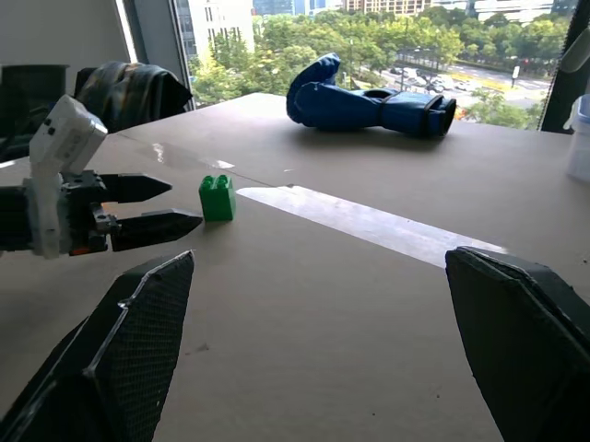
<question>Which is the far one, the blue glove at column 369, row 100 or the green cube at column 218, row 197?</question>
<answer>The blue glove sits farther back.</answer>
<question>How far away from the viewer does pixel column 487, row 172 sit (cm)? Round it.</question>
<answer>That's 44 centimetres.</answer>
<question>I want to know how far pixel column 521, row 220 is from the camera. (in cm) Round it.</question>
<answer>Estimated at 35 centimetres.</answer>
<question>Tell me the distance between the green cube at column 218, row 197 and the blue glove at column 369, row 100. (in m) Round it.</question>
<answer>I get 0.34 metres.</answer>
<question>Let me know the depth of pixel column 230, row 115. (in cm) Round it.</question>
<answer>The depth is 79 centimetres.</answer>
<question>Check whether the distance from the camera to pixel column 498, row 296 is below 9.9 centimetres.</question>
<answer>yes</answer>
